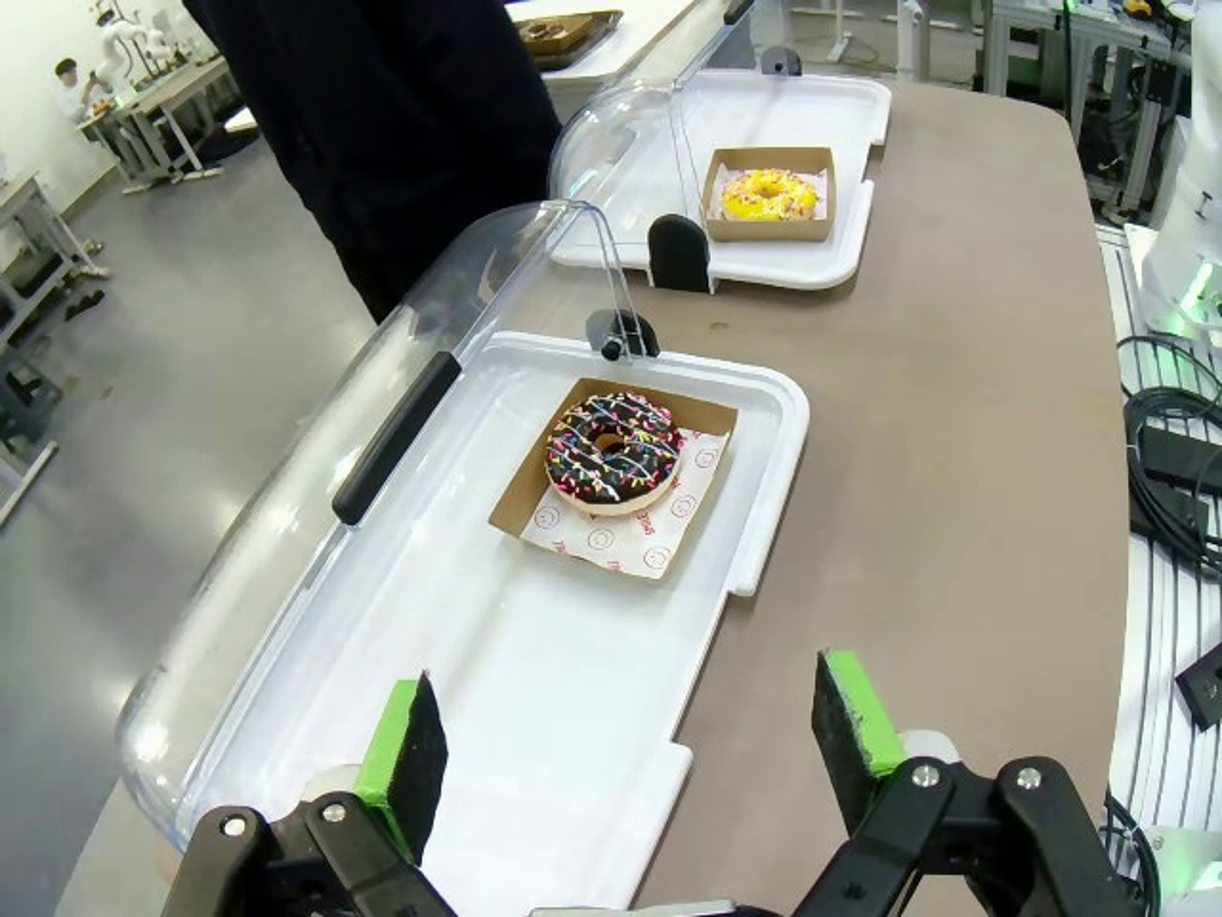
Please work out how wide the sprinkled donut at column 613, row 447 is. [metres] 0.088 m, roughly.
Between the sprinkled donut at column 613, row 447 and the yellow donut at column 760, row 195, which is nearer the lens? Pretty sure it's the sprinkled donut.
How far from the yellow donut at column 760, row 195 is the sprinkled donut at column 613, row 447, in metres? About 0.341 m.
